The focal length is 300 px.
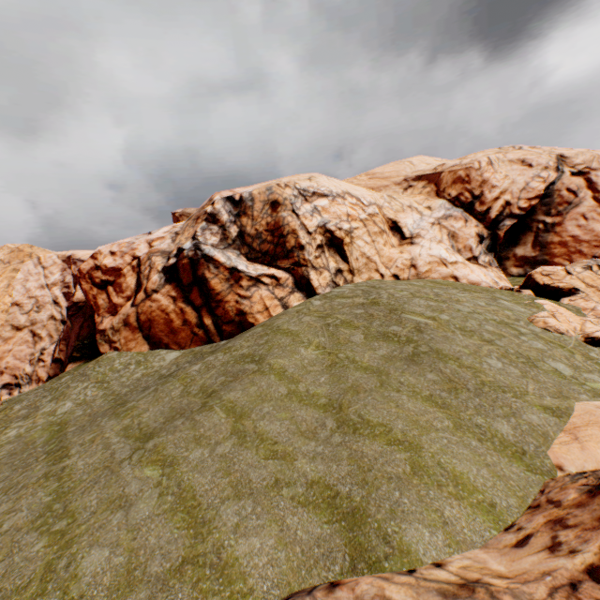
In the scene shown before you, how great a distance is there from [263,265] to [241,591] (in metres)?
22.1

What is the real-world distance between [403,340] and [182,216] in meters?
44.7

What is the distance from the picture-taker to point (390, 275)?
96.8 ft

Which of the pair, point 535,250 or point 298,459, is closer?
point 298,459

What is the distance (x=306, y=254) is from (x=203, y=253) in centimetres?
877

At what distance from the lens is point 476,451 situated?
9961 mm

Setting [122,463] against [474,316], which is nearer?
[122,463]

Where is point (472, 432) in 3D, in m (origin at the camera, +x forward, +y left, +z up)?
(10.81, -6.23, -4.78)

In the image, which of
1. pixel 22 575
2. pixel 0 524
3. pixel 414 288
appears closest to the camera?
pixel 22 575

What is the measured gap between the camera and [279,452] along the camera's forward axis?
1071cm

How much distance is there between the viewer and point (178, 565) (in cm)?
753

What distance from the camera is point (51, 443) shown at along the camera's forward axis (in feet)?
53.3

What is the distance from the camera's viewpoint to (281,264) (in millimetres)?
26078

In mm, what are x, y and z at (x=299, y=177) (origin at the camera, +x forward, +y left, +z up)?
(31781, 50, 12961)

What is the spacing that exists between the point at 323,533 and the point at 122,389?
1937 centimetres

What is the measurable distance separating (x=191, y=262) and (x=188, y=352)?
7.75 meters

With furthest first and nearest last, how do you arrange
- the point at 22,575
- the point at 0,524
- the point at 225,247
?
the point at 225,247 > the point at 0,524 > the point at 22,575

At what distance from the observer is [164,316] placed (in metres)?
26.8

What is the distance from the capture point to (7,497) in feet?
39.5

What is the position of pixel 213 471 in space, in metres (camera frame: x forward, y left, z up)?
(10.37, 3.00, -5.91)

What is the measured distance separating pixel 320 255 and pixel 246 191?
386 inches

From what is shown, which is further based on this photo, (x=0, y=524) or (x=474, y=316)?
(x=474, y=316)

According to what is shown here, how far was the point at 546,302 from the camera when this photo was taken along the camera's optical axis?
73.0 ft
